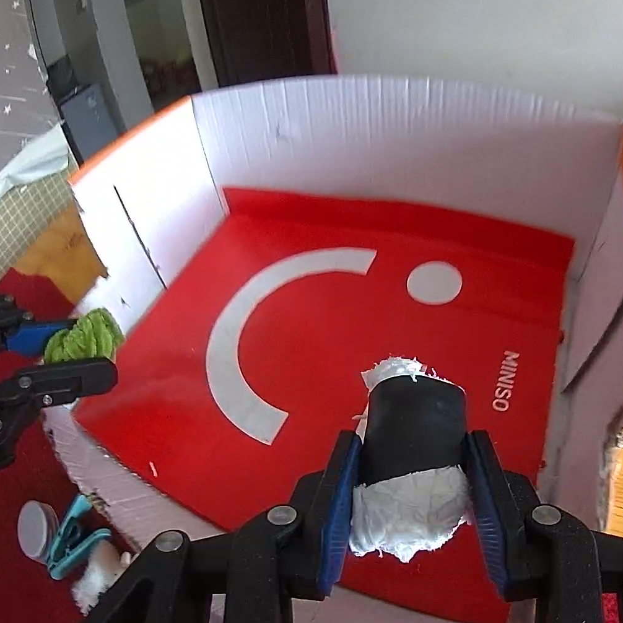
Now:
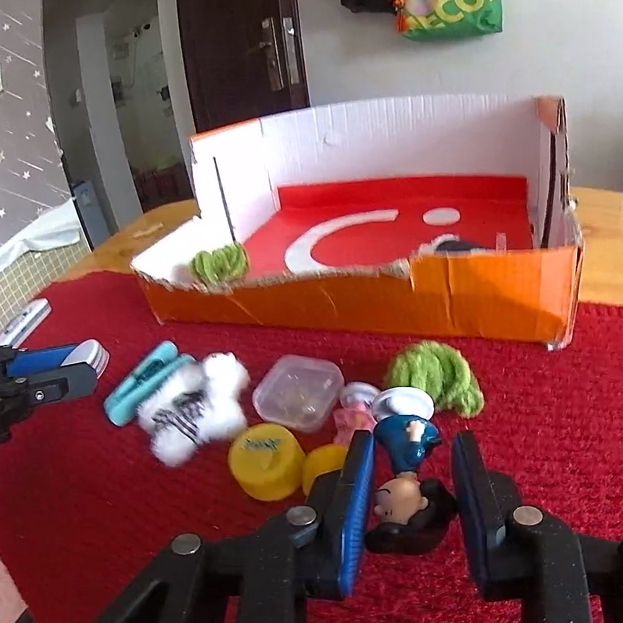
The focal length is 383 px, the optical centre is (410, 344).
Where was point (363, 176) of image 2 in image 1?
[333, 188]
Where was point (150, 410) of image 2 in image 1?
[82, 600]
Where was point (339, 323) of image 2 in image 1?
hidden
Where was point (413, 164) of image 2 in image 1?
[405, 183]
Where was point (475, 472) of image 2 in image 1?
on the gripper
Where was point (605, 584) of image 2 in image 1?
on the gripper
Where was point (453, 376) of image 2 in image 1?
out of view
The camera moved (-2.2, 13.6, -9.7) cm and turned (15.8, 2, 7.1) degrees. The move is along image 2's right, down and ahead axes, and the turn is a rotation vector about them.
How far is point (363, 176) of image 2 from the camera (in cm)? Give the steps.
In image 1: (333, 188)
Lens distortion: too large to triangulate
Depth by eye: about 34.9 cm
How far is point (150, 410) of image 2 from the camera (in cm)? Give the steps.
In image 1: (82, 600)
Lens distortion: too large to triangulate
Depth by eye: about 15.2 cm
